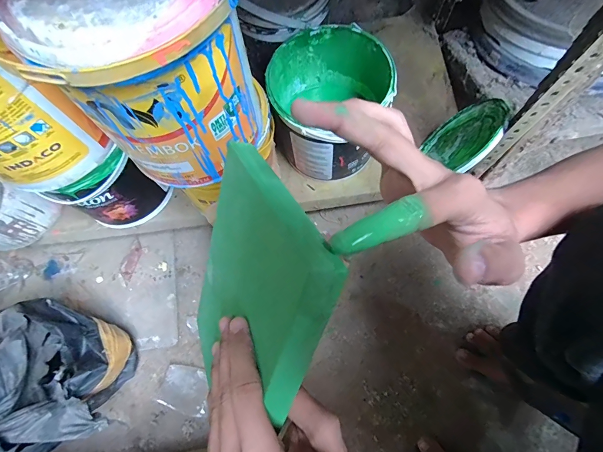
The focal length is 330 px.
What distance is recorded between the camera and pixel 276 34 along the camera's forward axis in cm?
49.7

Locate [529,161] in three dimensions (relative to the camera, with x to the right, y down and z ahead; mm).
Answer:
(478, -135, 685)

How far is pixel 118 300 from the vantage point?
64.3 cm

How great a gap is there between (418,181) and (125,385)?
64.8 centimetres

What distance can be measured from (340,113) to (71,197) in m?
0.466

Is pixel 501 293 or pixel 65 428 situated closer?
pixel 65 428

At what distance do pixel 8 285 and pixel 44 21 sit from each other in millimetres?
619

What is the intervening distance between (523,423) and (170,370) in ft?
2.103

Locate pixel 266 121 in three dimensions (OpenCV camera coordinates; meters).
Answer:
(-0.047, -0.142, 0.444)

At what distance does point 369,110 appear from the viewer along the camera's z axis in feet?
0.617

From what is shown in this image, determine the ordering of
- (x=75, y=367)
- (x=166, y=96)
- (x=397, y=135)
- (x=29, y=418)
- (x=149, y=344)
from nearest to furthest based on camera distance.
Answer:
(x=397, y=135) → (x=166, y=96) → (x=29, y=418) → (x=75, y=367) → (x=149, y=344)

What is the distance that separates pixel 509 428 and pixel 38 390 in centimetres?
76.6

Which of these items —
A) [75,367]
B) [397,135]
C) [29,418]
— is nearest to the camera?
[397,135]

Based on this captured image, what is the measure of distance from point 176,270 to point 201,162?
369 millimetres

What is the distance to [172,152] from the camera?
1.081 ft

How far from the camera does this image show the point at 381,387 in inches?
23.33

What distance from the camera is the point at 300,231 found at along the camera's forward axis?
0.555ft

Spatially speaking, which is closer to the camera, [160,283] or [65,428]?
[65,428]

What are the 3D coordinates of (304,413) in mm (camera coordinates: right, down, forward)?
(2, 118, 205)

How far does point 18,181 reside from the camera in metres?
0.385

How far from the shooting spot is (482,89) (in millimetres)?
583

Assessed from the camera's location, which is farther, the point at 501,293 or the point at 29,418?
the point at 501,293

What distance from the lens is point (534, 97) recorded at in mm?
439
